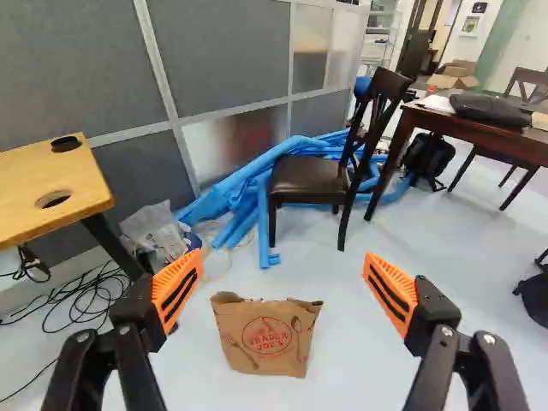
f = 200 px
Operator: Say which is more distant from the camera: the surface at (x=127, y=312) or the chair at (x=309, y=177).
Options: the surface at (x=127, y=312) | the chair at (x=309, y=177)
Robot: the chair at (x=309, y=177)
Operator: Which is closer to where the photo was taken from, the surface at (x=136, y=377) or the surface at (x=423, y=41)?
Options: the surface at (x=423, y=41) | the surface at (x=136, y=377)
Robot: the surface at (x=136, y=377)
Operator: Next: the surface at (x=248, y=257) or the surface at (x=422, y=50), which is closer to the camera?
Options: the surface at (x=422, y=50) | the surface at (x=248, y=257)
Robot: the surface at (x=248, y=257)
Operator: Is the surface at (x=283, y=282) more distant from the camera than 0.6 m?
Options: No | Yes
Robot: Yes
